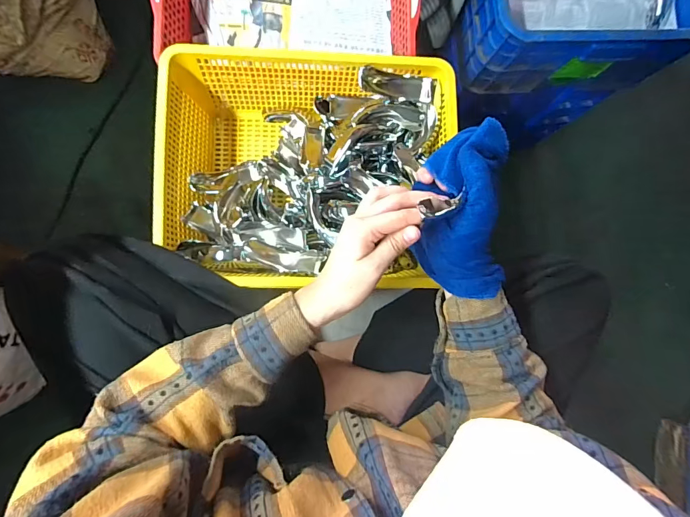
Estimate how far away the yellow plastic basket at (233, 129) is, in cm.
56.5
